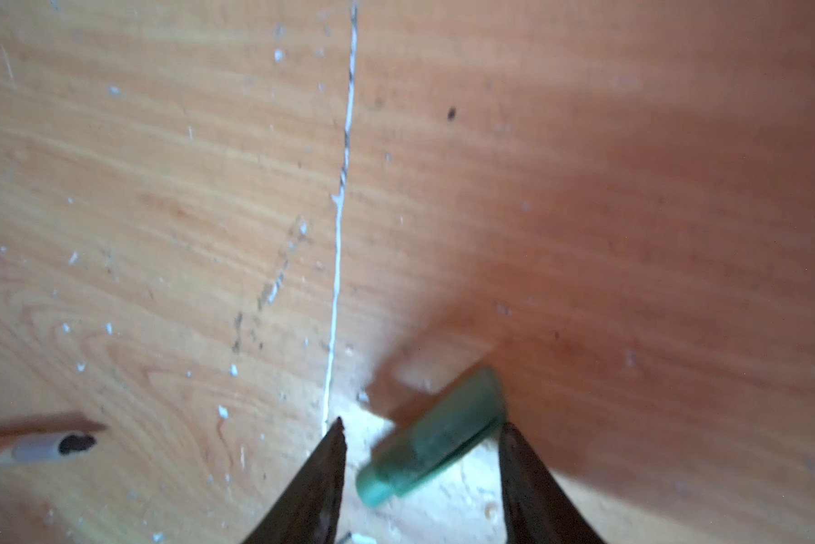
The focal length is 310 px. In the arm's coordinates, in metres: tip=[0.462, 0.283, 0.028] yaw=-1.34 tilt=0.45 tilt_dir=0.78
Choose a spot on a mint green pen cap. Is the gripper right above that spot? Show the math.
Mint green pen cap: at (470, 413)
Spot straight below the gripper: (427, 436)
Gap right in the image ≈ 0.013 m
Gap up in the image ≈ 0.008 m
Image right, in the arm's axes = (cos(yaw), sin(yaw)) = (cos(-1.34), sin(-1.34)) = (0.229, -0.973)
Image up, in the arm's axes = (-sin(yaw), cos(yaw)) = (0.973, 0.229)
Move = gap right × image right + gap up × image up = 0.013 × (0.229, -0.973) + 0.008 × (0.973, 0.229) = (0.011, -0.011) m
Target = tip + move = (0.462, 0.283) + (0.011, -0.011) = (0.473, 0.272) m
Length of the move = √(0.011² + (-0.011)²) = 0.016 m
Lined up (within 0.02 m)? 0.016 < 0.02, so yes
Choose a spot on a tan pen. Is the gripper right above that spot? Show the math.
Tan pen: at (63, 447)
Spot straight below the gripper: (427, 436)
Gap right in the image ≈ -0.166 m
Gap up in the image ≈ -0.029 m
Image right, in the arm's axes = (cos(yaw), sin(yaw)) = (cos(-1.34), sin(-1.34)) = (0.229, -0.973)
Image up, in the arm's axes = (-sin(yaw), cos(yaw)) = (0.973, 0.229)
Move = gap right × image right + gap up × image up = -0.166 × (0.229, -0.973) + (-0.029) × (0.973, 0.229) = (-0.066, 0.155) m
Target = tip + move = (0.462, 0.283) + (-0.066, 0.155) = (0.396, 0.438) m
Length of the move = √((-0.066)² + 0.155²) = 0.168 m
Lined up (within 0.02 m)? 0.168 ≥ 0.02, so no
